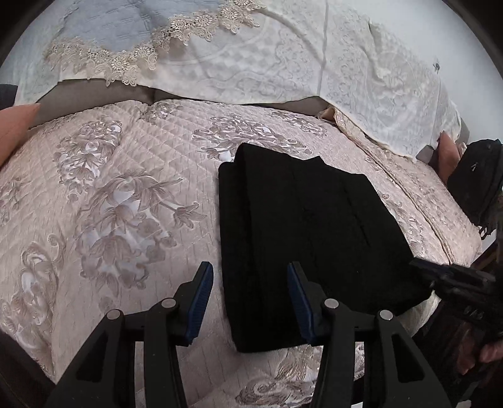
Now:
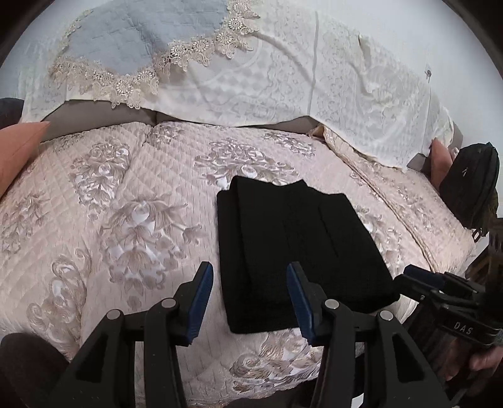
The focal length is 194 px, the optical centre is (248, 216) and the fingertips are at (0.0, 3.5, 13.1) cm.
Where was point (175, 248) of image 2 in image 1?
[162, 232]
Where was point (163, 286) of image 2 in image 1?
[144, 283]
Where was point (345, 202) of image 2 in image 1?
[367, 184]
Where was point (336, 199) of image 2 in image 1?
[358, 179]
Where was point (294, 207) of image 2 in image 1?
[313, 186]
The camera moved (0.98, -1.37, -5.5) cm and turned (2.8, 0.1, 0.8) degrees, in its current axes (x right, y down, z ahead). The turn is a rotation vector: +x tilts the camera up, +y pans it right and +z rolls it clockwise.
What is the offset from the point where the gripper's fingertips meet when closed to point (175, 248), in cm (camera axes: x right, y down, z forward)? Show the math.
Match in image 1: (162, 232)
Lens distortion: small
With the camera's turn undone = (162, 232) rotated by (-2.8, -0.1, -0.8) degrees = (161, 243)
Parallax in x = 161 − 175 = -14 px
Pixels from centre = 161 − 248 = -87 px
Depth = (focal length × move right − pixels from centre × move ahead) / parallax = (194 × 0.98 − (-87) × (-5.5)) / (-14) = (190.12 − 478.5) / (-14) = -288.38 / (-14) = 20.6 cm
Right of the camera ≈ -8.2 cm
Down from the camera ≈ 3.6 cm
From the fingertips = (right, down, depth) − fingertips = (-8.2, 3.6, 20.6) − (0.0, 3.5, 13.1) = (-8.2, 0.1, 7.5) cm
Is that point where the fingertips would close? no
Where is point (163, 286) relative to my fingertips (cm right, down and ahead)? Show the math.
Match in image 1: (144, 283)
Lens distortion: too large to triangulate
Depth ≈ 17.7 cm
Right of the camera ≈ -8.7 cm
Down from the camera ≈ 7.2 cm
From the fingertips = (right, down, depth) − fingertips = (-8.7, 7.2, 17.7) − (0.0, 3.5, 13.1) = (-8.7, 3.7, 4.6) cm
Is that point where the fingertips would close? no
